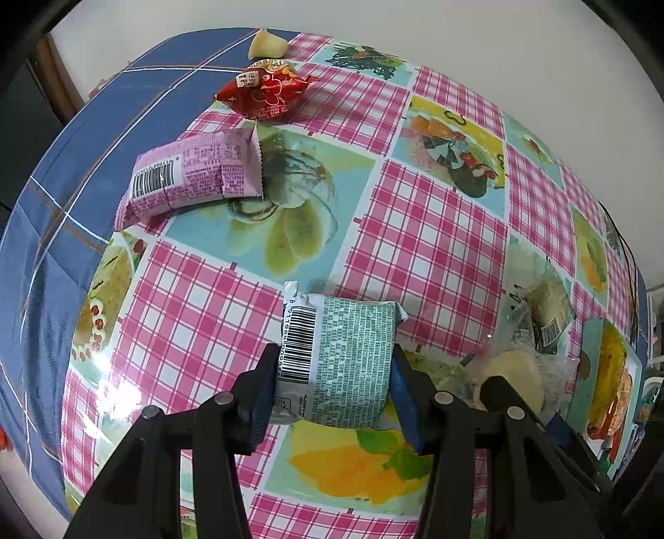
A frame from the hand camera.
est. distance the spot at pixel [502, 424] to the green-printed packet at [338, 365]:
3 inches
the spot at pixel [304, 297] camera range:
4 inches
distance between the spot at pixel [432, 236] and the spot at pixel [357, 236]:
2 inches
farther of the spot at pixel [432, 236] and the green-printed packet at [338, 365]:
the spot at pixel [432, 236]
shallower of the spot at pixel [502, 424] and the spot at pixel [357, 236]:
the spot at pixel [502, 424]
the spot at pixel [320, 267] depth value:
6 inches
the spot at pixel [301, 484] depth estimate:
5 inches
